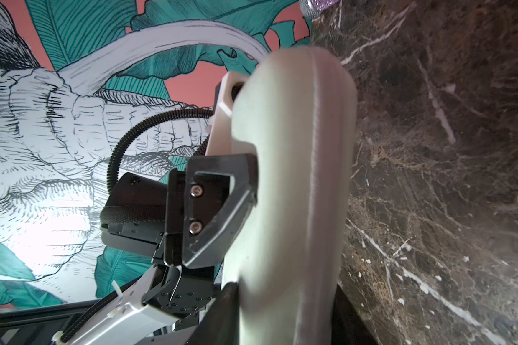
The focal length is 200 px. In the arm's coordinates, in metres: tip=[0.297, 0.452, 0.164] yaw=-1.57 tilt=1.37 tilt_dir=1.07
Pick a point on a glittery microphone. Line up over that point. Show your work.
Glittery microphone: at (317, 4)
Going straight down, the gripper lands at: (512, 261)
Offset right in the picture ≈ -0.201 m
Offset up in the picture ≈ 0.314 m
Picture right, in the arm's axes = (cos(yaw), sin(yaw)) = (cos(-1.57), sin(-1.57)) = (0.001, -1.000)
Picture up, in the arm's axes = (-sin(yaw), cos(yaw)) = (1.000, 0.001)
Move = offset right × picture right + offset up × picture up = -0.201 × (0.001, -1.000) + 0.314 × (1.000, 0.001) = (0.314, 0.201) m
New position = tip + move = (0.297, 0.452) + (0.314, 0.201) = (0.611, 0.653) m
Length of the move = √(0.314² + 0.201²) = 0.373 m
Lined up to begin with (within 0.02 m)? 0.373 ≥ 0.02, so no
